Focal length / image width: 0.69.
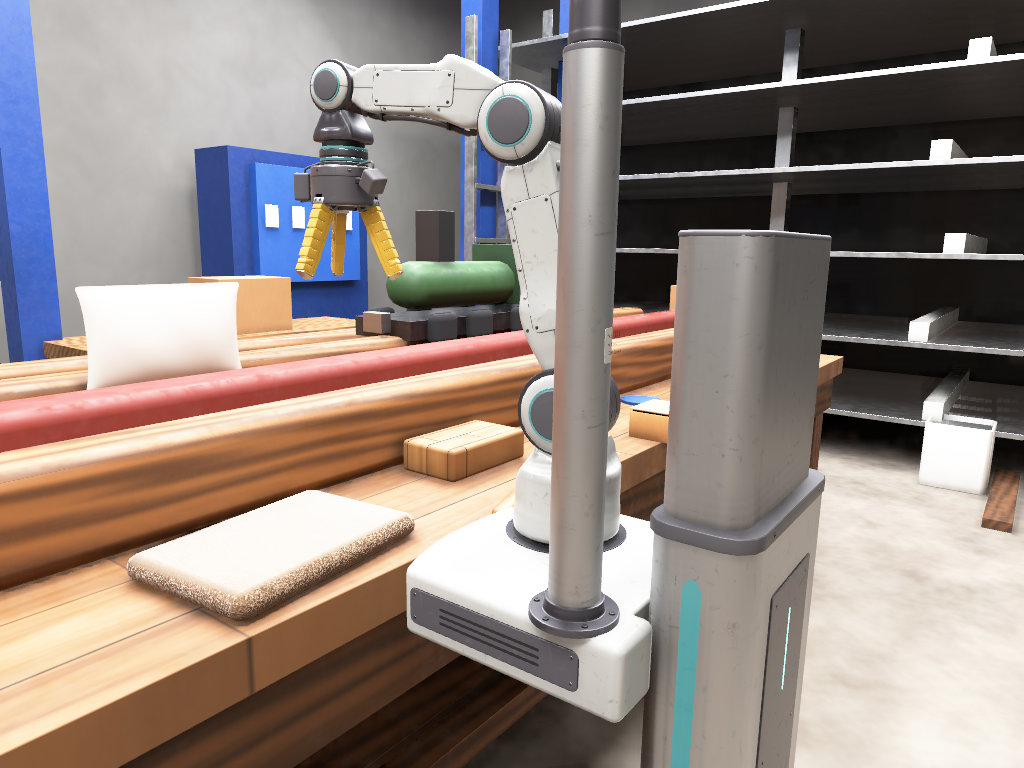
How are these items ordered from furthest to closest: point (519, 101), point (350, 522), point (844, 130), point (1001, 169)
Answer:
point (844, 130) > point (1001, 169) > point (350, 522) > point (519, 101)

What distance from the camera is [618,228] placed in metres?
7.08

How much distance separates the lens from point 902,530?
11.042 ft

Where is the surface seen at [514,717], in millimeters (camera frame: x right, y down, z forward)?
(5, 689, 1486)

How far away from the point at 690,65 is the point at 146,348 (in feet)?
18.04

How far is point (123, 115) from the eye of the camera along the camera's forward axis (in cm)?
470.0

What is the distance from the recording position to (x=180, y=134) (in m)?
5.02

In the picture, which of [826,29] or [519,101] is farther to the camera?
[826,29]

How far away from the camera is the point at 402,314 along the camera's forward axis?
2325mm

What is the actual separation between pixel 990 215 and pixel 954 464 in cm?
242.0

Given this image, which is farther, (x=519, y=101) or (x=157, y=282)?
(x=157, y=282)

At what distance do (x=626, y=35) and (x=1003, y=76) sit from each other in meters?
2.32

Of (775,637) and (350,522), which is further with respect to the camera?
(350,522)

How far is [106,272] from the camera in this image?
15.540ft

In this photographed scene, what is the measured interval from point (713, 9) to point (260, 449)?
14.732ft

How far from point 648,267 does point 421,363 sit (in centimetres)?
549.0

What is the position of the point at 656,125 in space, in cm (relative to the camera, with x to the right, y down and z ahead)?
(115.5, -206.7, 574.9)

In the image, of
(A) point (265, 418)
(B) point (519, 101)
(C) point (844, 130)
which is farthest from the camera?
(C) point (844, 130)

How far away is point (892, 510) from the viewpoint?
3627 millimetres

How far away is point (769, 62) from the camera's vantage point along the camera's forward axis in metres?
5.71

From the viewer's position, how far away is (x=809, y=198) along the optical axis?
236.22 inches

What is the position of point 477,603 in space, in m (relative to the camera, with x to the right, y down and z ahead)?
(-0.036, 0.227, 0.743)

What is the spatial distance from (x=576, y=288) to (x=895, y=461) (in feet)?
14.93
